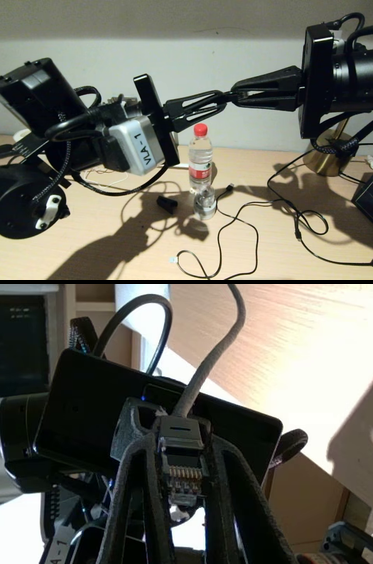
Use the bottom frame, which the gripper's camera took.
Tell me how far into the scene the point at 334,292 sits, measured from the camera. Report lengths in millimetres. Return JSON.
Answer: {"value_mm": 598}
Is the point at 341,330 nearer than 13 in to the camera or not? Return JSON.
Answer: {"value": false}
